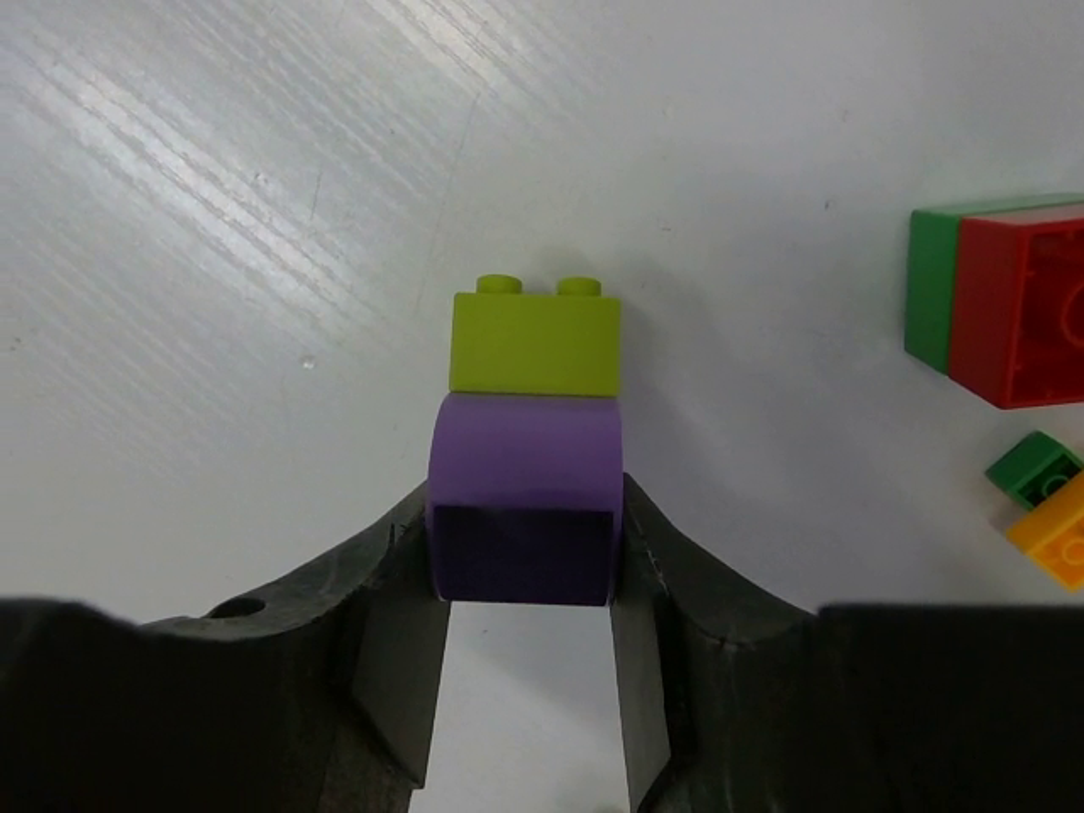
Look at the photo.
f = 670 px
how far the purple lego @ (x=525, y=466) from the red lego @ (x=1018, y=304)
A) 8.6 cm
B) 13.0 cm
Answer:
A) 8.6 cm
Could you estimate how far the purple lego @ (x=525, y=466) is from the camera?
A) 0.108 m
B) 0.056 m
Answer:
A) 0.108 m
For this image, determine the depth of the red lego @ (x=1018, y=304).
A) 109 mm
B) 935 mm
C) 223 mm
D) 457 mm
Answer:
A) 109 mm
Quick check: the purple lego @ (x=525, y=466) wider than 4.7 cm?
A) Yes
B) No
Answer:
B) No
